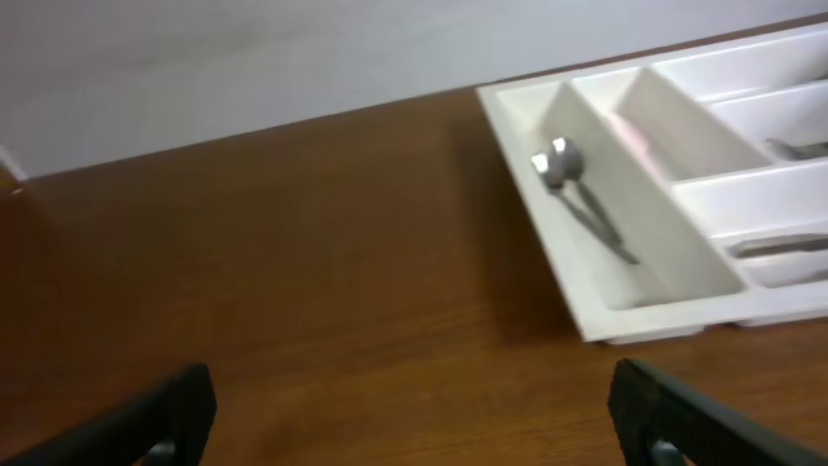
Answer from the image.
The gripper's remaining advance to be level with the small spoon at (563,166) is 30.2 centimeters.
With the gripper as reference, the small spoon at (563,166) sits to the right.
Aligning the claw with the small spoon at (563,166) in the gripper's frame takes 13.5 centimeters right and 4.1 centimeters down.
